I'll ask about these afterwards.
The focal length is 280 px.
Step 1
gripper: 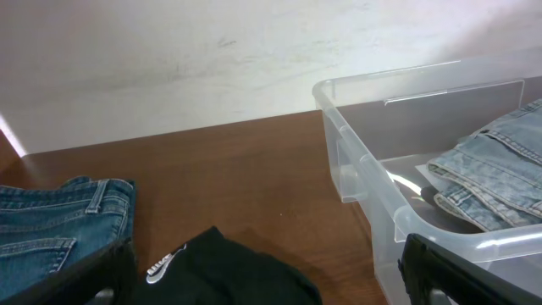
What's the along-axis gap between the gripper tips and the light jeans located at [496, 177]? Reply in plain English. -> The light jeans located at [496, 177]: 18.1cm.
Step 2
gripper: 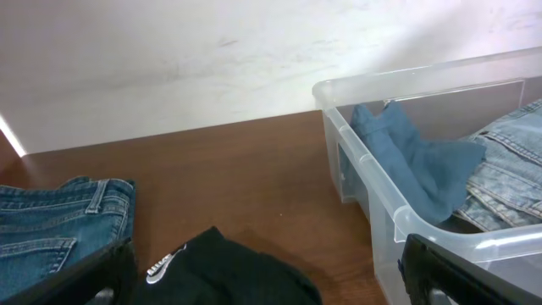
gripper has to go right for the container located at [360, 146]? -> Yes.
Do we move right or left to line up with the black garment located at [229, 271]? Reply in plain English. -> Left, that's it.
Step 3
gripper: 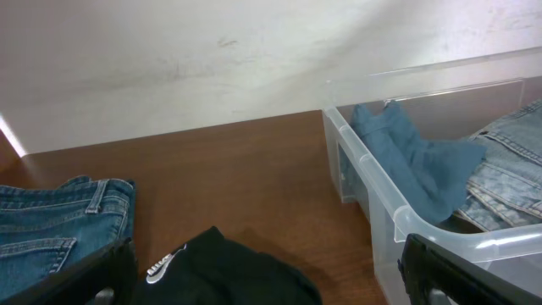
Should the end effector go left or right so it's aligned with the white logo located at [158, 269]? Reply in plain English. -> Left, I think.
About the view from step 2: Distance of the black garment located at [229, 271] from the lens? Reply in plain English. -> About 24.1cm from the camera.
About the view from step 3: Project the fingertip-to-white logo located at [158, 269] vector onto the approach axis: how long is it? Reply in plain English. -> The white logo located at [158, 269]: 9.6cm.
